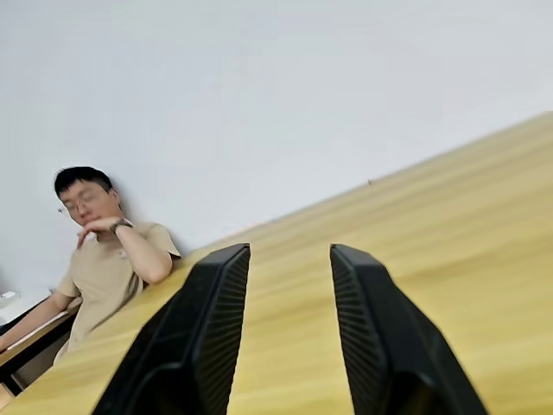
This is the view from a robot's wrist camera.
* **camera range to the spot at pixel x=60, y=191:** 800 millimeters
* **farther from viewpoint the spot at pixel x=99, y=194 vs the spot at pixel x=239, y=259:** the spot at pixel x=99, y=194
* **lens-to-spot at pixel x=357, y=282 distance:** 68 millimeters
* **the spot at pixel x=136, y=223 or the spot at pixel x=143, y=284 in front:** the spot at pixel x=143, y=284
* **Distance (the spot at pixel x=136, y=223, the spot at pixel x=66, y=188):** 220 millimeters
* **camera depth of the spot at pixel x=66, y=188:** 796 millimeters
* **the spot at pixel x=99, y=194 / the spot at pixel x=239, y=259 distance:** 934 millimeters
